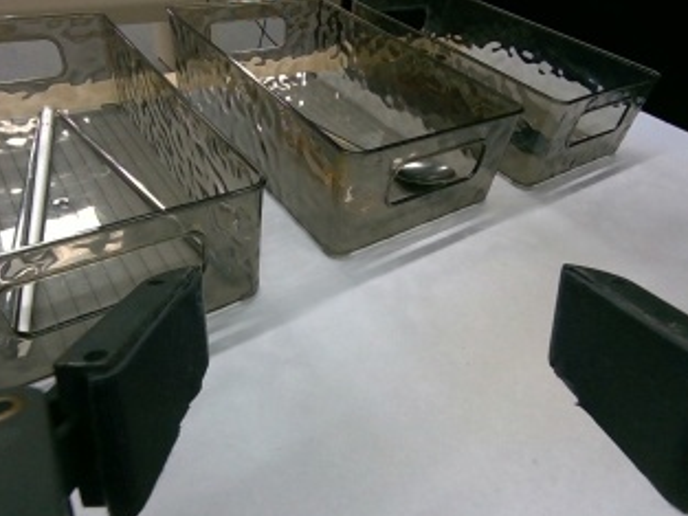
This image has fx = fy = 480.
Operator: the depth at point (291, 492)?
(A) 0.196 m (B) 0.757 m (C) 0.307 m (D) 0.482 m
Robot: A
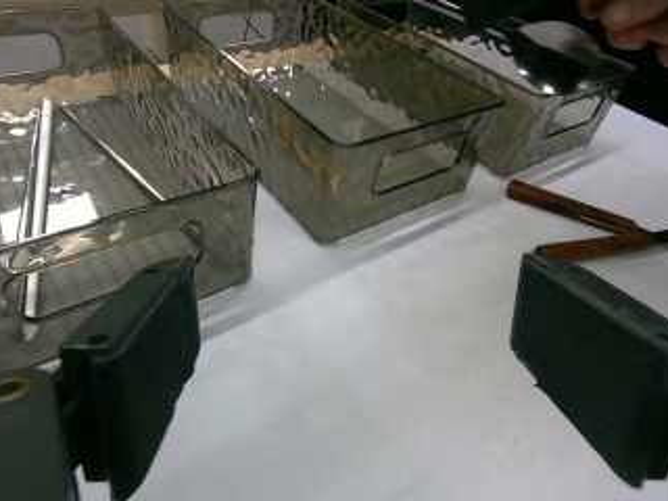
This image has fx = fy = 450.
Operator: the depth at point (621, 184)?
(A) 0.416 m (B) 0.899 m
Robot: A
